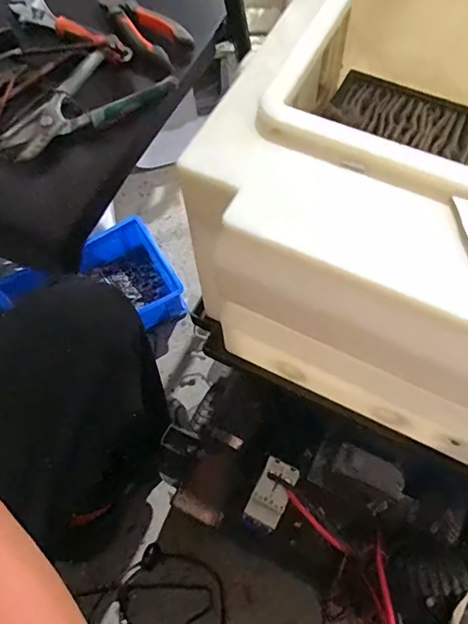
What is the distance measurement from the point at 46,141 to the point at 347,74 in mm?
337

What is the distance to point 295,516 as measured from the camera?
563 mm

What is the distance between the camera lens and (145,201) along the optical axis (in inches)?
40.35

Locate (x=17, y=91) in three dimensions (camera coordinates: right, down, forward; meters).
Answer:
(-0.245, -0.249, 0.537)

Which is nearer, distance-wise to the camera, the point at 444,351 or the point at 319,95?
the point at 444,351

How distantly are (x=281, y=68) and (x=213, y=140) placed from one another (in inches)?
2.51

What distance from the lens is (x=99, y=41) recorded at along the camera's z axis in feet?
1.74

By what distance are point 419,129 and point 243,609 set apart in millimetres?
679

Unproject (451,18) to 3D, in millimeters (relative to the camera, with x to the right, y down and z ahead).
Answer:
(207, -280, 455)

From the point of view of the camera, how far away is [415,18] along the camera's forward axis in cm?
46.9

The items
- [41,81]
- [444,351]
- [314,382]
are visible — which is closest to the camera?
[444,351]

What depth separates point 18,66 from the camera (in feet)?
1.80

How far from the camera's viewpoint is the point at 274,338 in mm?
339

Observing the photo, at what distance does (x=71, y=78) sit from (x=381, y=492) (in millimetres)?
553

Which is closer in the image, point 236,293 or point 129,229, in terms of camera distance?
point 236,293

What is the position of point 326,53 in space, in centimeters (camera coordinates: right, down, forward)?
(9.5, -26.5, 49.0)

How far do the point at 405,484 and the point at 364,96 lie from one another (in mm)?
425

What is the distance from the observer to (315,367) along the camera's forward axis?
1.137 ft

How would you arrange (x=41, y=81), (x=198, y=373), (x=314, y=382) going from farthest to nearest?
(x=198, y=373) → (x=41, y=81) → (x=314, y=382)

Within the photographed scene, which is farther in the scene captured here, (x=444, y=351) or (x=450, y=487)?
(x=450, y=487)

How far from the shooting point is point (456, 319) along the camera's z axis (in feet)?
0.78

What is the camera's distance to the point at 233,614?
685mm

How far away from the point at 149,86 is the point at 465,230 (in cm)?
39.3
